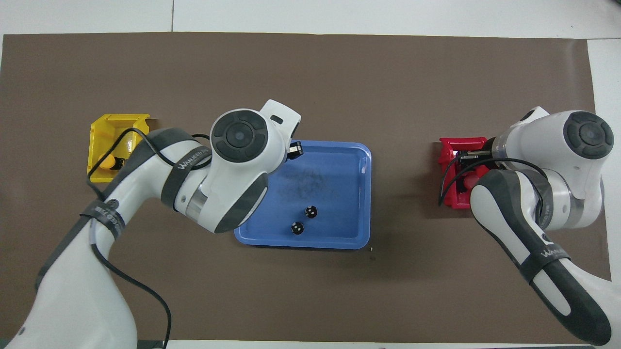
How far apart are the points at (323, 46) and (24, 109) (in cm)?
81.2
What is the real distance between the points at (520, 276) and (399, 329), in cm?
33.2
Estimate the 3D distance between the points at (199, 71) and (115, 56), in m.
0.230
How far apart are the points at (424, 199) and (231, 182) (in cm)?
58.4
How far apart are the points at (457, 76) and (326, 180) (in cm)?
44.6
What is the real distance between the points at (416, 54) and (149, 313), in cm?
95.3
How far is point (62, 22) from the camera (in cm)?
91.5
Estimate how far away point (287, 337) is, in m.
0.813
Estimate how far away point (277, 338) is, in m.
0.815
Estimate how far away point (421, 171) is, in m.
0.854
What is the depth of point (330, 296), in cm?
81.9
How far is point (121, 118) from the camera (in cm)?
84.3
